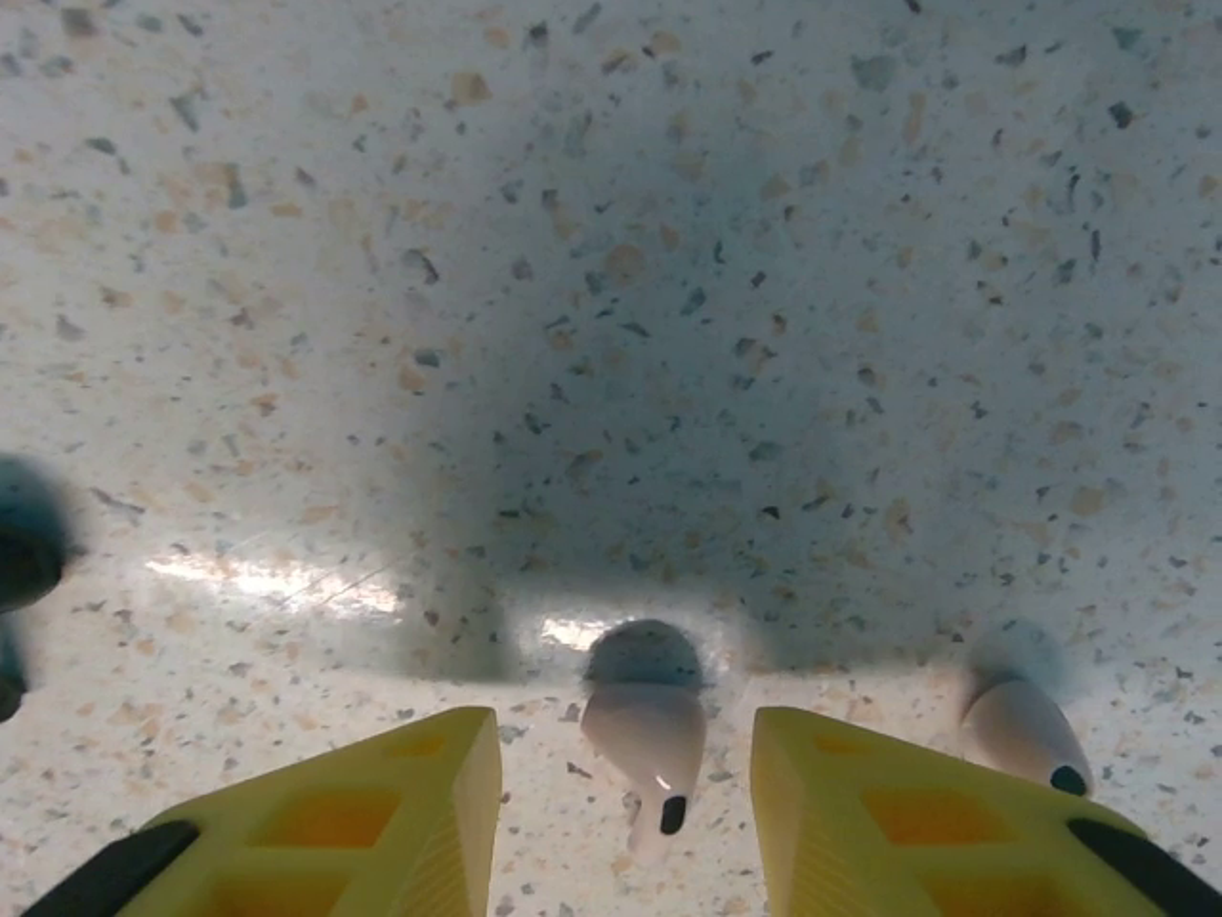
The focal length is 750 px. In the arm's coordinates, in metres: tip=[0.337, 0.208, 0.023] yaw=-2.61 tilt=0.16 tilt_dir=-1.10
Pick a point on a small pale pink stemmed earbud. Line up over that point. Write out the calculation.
Small pale pink stemmed earbud: at (646, 738)
Spot straight below the gripper: (624, 740)
Offset right in the image ≈ 0.002 m
Offset up in the image ≈ 0.001 m
Image right, in the arm's axes = (cos(yaw), sin(yaw)) = (cos(-2.61), sin(-2.61)) = (-0.862, -0.507)
Image up, in the arm's axes = (-sin(yaw), cos(yaw)) = (0.507, -0.862)
Move = offset right · image right + offset up · image up = 0.002 · (-0.862, -0.507) + 0.001 · (0.507, -0.862) = (-0.001, -0.002) m
Goal = tip + move = (0.337, 0.208) + (-0.001, -0.002) = (0.336, 0.206) m
Distance to move = √((-0.001)² + (-0.002)²) = 0.002 m
Lined up before moving (within 0.02 m)? 0.002 < 0.02, so yes
